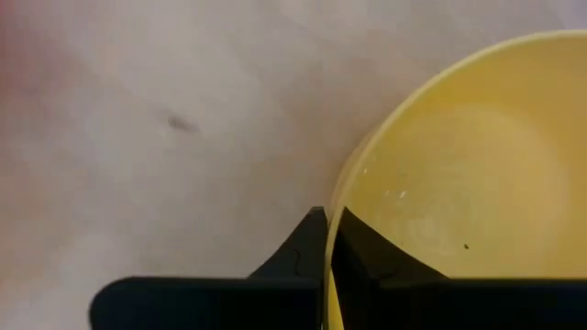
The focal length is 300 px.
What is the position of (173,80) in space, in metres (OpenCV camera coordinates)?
(-0.050, -0.036, 0.122)

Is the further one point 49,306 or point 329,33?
point 49,306

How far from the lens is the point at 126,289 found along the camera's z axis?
34mm

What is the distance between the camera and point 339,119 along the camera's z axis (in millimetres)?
121

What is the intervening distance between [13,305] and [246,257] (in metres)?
0.121

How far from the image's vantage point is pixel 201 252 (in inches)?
5.29

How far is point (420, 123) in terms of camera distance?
4.45 inches

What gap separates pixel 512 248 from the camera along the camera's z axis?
12.5 cm

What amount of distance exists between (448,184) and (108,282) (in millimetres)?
160

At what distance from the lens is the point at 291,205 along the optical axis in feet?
0.420

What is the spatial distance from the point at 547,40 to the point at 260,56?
0.097m

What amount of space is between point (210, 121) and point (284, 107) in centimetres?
3.2

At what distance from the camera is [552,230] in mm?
122

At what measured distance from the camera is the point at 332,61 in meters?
0.117

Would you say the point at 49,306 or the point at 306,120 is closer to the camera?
the point at 306,120

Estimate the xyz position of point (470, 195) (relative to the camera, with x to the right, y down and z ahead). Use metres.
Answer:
(0.072, 0.012, 0.121)
